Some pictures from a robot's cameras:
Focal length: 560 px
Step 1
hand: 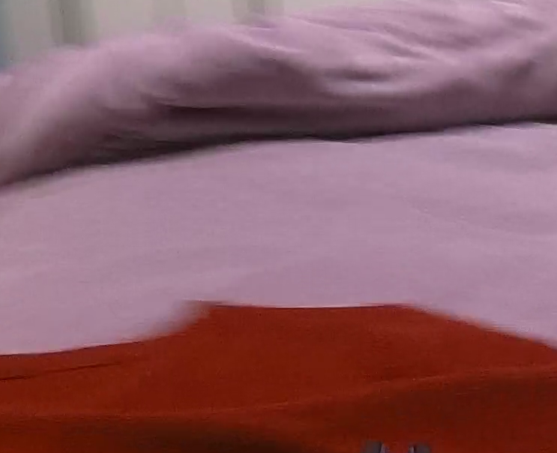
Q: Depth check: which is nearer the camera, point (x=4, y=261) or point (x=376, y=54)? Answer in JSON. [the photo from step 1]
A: {"result": "point (x=4, y=261)"}
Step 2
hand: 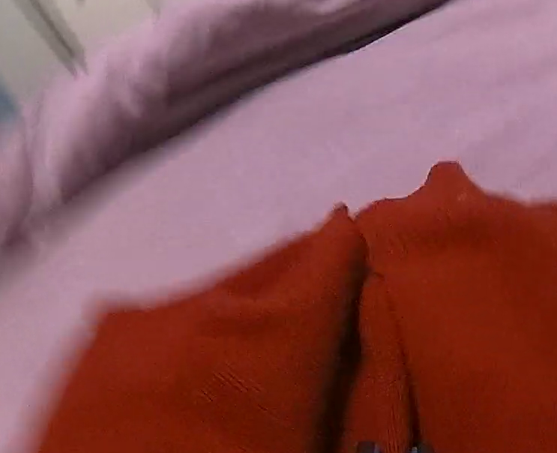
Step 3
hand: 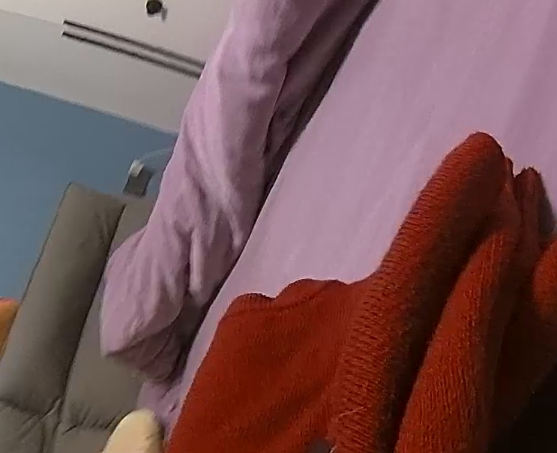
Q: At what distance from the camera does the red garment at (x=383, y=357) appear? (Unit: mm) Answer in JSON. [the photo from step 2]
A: {"result_mm": 164}
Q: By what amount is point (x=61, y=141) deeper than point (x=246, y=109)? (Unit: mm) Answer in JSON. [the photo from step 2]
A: {"result_mm": 141}
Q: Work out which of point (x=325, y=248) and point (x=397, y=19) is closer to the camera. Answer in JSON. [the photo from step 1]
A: {"result": "point (x=325, y=248)"}
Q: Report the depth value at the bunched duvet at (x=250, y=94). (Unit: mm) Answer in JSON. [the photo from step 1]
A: {"result_mm": 682}
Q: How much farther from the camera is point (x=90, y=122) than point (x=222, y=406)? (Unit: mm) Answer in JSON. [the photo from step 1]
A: {"result_mm": 526}
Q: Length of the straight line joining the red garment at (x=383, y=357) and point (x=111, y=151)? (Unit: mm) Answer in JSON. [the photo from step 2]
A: {"result_mm": 709}
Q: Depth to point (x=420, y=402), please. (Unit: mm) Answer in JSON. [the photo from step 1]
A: {"result_mm": 185}
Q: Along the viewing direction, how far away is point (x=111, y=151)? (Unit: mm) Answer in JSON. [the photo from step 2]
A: {"result_mm": 797}
